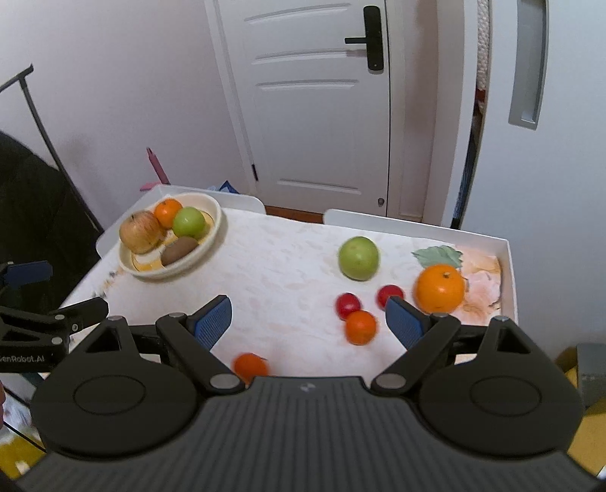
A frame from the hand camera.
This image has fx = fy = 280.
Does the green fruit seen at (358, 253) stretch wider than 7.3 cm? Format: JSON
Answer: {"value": false}
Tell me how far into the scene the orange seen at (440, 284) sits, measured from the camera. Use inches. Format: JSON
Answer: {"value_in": 11.0}
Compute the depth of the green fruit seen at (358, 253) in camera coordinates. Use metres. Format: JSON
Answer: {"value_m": 0.330}
